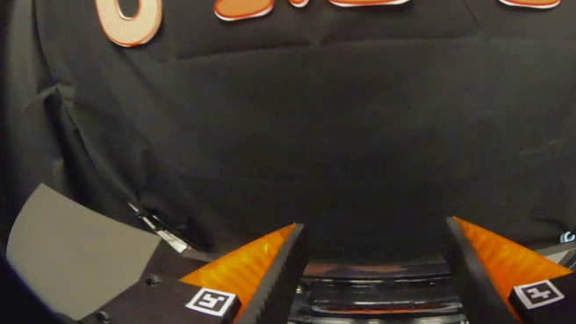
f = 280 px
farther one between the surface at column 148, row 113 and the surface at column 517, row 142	surface at column 148, row 113
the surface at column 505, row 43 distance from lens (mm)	370
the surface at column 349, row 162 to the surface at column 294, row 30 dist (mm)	364
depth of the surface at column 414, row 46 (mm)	432
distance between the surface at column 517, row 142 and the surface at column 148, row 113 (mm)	979
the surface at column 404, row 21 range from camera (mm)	404
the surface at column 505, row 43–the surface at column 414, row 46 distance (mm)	190
